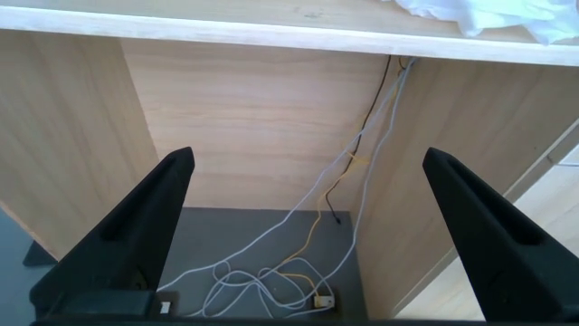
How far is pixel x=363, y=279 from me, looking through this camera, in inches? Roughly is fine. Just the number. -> 45
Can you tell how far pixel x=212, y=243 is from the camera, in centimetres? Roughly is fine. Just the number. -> 120
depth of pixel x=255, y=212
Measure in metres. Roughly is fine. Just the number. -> 1.30
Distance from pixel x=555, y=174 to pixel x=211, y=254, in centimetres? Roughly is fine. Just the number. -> 106
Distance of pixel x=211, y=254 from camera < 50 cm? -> no
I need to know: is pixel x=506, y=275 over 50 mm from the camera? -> yes
